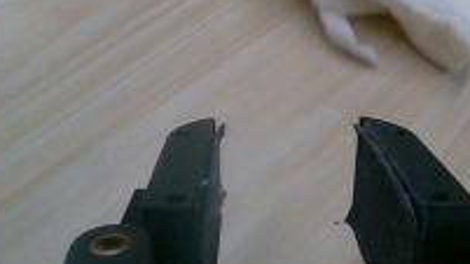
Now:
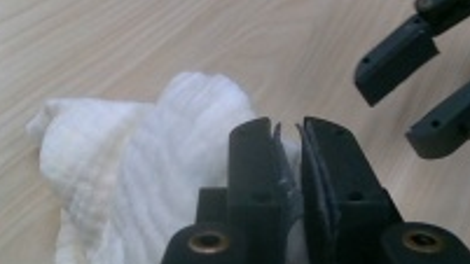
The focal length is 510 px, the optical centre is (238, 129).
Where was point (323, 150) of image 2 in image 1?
on the gripper
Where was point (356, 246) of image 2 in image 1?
on the gripper
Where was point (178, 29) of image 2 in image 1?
out of view
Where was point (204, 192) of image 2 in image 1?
moved
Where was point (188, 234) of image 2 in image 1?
on the gripper
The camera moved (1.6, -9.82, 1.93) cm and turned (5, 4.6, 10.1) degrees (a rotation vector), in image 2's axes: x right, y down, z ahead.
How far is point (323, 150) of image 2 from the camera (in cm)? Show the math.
Same point in image 1: it moves with the camera, so can't triangulate
Depth ≈ 9.4 cm
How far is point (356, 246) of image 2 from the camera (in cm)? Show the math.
Same point in image 1: it moves with the camera, so can't triangulate
Depth ≈ 7.8 cm
